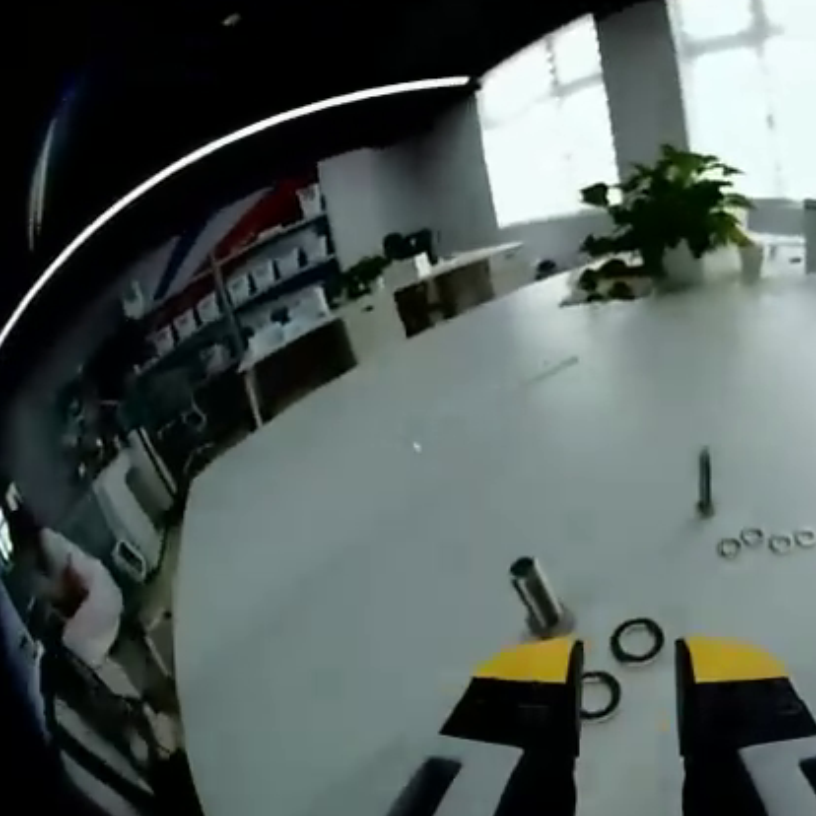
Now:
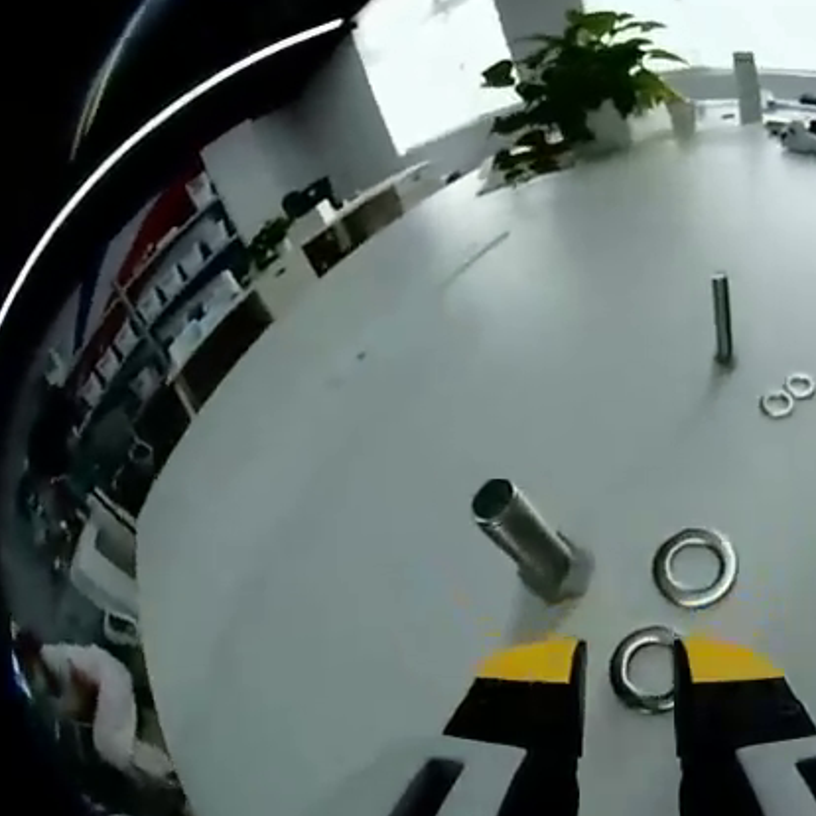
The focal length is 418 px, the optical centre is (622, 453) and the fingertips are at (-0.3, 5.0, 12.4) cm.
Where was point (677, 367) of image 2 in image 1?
[670, 503]
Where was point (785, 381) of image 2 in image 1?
[743, 530]
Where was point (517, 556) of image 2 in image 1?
[530, 607]
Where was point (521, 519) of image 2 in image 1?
[536, 584]
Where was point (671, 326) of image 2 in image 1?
[678, 467]
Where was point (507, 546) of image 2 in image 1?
[525, 599]
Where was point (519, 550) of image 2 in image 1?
[532, 604]
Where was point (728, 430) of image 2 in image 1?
[692, 559]
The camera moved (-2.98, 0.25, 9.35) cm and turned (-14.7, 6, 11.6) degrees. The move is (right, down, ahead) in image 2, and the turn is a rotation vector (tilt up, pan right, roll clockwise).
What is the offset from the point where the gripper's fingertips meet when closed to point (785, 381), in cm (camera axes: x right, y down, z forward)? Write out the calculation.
Same point in image 1: (743, 530)
Lens distortion: small
With the camera's turn undone = (743, 530) rotated by (14.7, -6, -11.6) degrees = (698, 401)
Disparity in x = 698 - 785 = -87 px
Pixels from centre = 698 - 622 = 76 px
Depth = (focal length × move right - pixels from centre × move ahead) / disparity = (418 × (-2.98) - 76 × 9.35) / (-87) = (-1245.64 - 710.6) / (-87) = -1956.24 / (-87) = 22.5 cm
Right of the camera ≈ 9.3 cm
Down from the camera ≈ -4.1 cm
From the fingertips = (right, down, depth) - fingertips = (9.3, -4.1, 22.5) - (-0.3, 5.0, 12.4) = (9.6, -9.1, 10.1) cm
Between the fingers? no
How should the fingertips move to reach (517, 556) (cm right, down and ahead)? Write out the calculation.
Same point in image 1: (530, 607)
Lens distortion: too large to triangulate
Depth by eye ≈ 15.1 cm
Right of the camera ≈ -4.0 cm
Down from the camera ≈ 3.9 cm
From the fingertips = (right, down, depth) - fingertips = (-4.0, 3.9, 15.1) - (-0.3, 5.0, 12.4) = (-3.7, -1.1, 2.7) cm
Between the fingers? no
